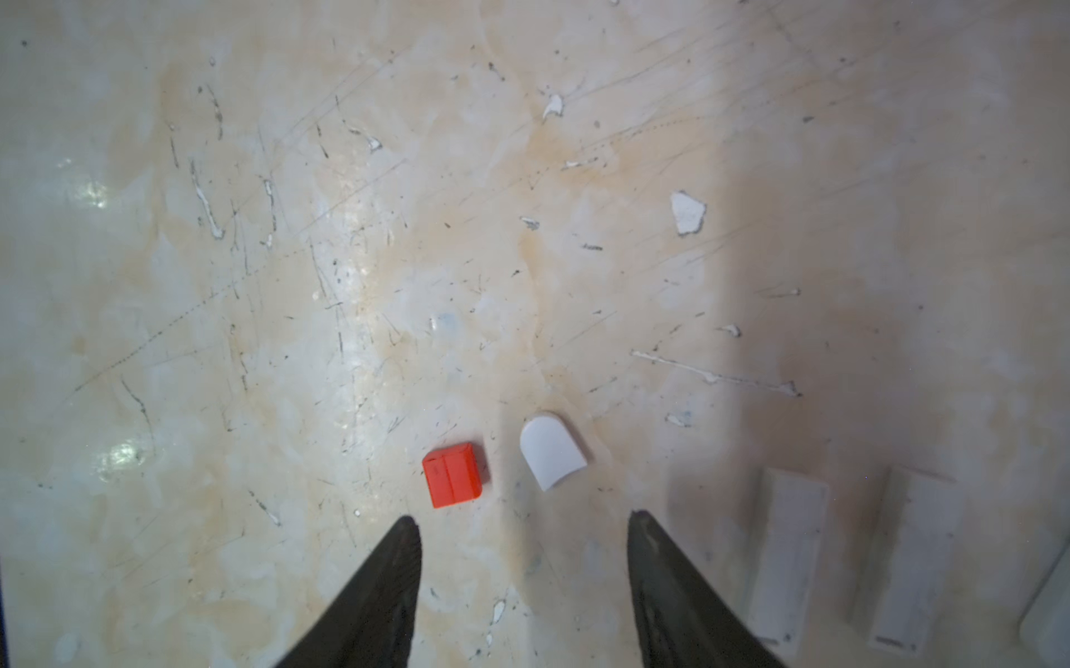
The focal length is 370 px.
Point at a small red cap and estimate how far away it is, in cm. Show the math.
Location: (451, 471)
Endpoints: (427, 481), (477, 469)
Apparent size = sqrt((477 - 427)**2 + (481 - 469)**2) = 51 px
True size ~ 1.7 cm
Distance from the camera = focal length * true size / apparent size = 370 * 1.7 / 51 = 12.3 cm
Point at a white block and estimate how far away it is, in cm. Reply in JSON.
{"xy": [908, 562], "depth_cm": 12.4}
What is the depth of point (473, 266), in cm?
13.0
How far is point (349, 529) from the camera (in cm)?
13.8
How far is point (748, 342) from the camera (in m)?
0.127
